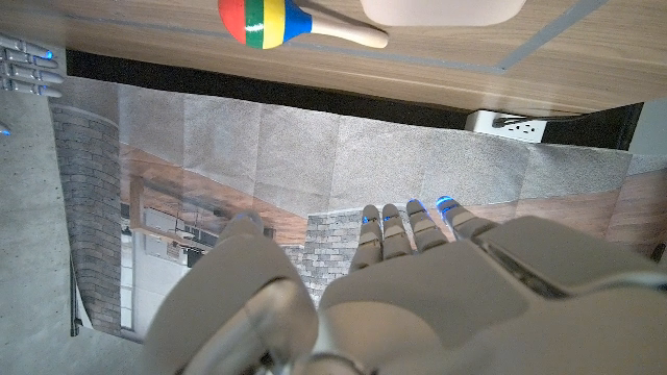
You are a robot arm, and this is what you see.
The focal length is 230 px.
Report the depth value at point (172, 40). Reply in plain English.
Point (172, 40) has a depth from the camera of 46.7 cm.
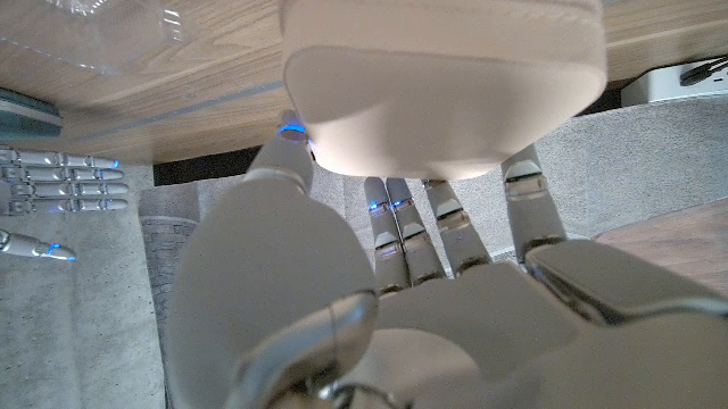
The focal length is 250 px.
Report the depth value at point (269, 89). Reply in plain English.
Point (269, 89) has a depth from the camera of 38.2 cm.
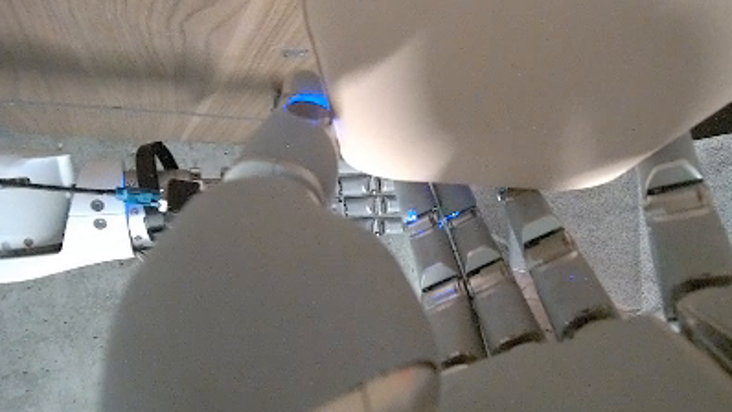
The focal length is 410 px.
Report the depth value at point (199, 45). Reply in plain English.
Point (199, 45) has a depth from the camera of 33.9 cm.
